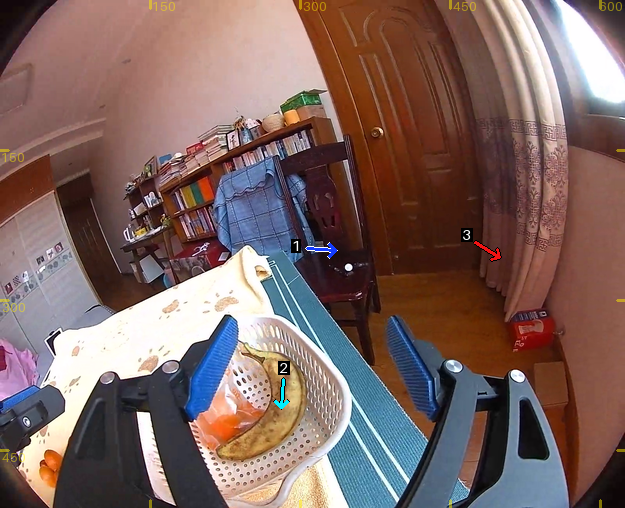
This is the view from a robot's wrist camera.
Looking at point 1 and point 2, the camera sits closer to point 2.
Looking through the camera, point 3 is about 36.8 in away.
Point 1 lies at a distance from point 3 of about 34.7 in.
